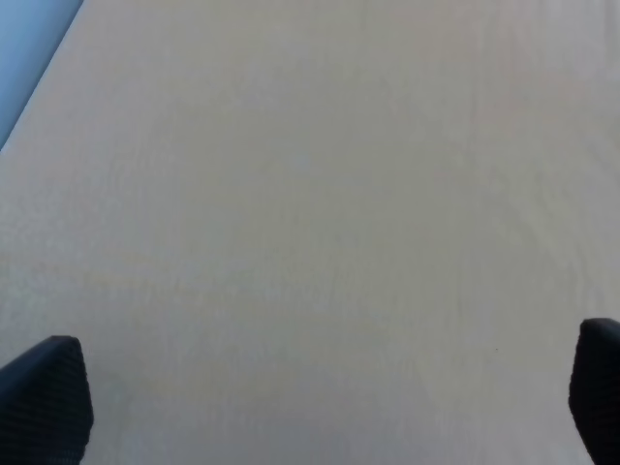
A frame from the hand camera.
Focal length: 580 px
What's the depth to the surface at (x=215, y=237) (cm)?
Around 37 cm.

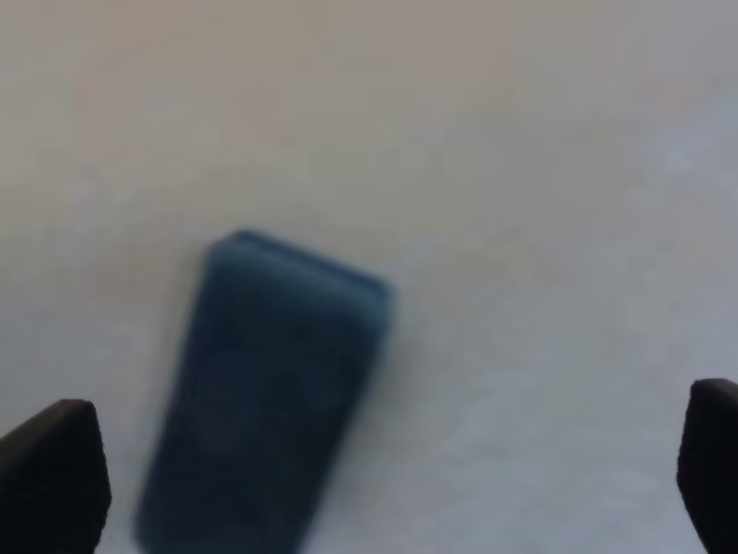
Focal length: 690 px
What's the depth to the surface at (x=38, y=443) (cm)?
Around 10 cm.

